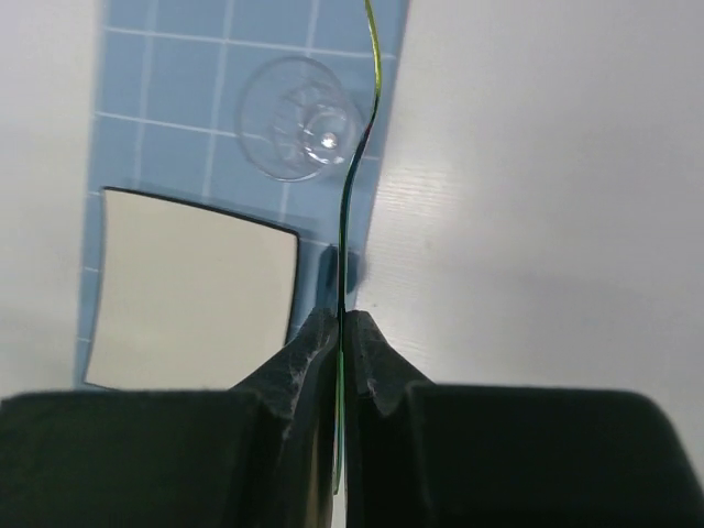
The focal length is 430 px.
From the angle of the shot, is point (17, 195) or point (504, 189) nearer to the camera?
point (504, 189)

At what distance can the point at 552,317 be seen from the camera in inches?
13.70

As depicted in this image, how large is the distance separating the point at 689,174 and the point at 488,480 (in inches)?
14.87

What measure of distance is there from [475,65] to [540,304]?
0.198 metres

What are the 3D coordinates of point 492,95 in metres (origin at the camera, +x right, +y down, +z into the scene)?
(0.113, -0.131, 0.339)

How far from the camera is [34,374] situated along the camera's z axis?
0.502 meters

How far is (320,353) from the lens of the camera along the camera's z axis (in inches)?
3.87

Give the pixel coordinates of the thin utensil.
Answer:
[352,165]

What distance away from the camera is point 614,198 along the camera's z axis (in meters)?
0.326

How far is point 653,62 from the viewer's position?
309 millimetres

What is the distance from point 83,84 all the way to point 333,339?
468mm

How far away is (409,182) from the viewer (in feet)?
1.195

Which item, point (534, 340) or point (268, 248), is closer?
point (534, 340)

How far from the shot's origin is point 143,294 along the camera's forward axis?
43.2 centimetres

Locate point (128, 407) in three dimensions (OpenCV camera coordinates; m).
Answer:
(-0.017, 0.011, 0.033)

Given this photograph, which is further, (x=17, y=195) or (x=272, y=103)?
(x=17, y=195)

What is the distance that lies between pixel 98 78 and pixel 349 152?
0.904 ft

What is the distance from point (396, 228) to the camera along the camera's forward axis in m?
0.372
